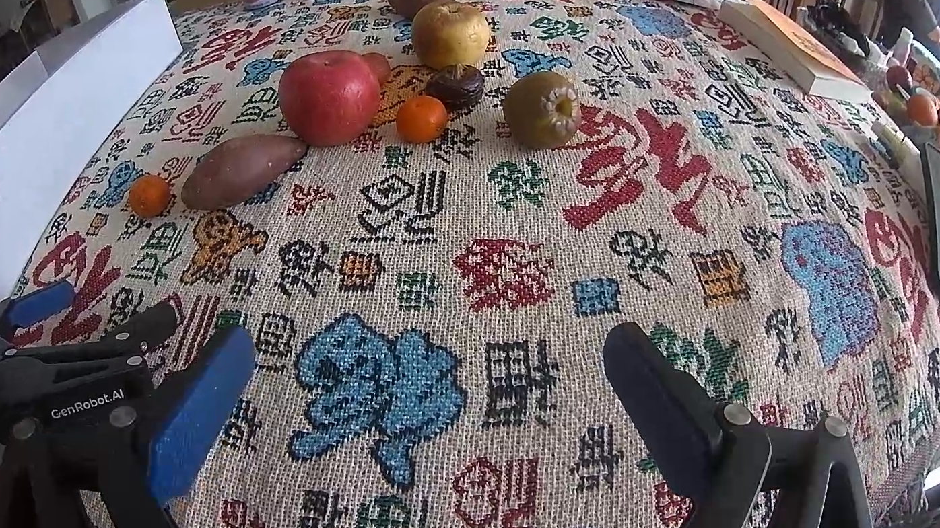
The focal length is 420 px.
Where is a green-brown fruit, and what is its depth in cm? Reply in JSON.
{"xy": [541, 106], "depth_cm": 22.4}
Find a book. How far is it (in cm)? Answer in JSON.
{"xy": [762, 24], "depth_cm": 34.0}
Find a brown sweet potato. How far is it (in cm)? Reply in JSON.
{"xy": [246, 164], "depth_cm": 22.7}
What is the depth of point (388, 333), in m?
0.177
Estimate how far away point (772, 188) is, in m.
0.210
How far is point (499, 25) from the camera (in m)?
0.395
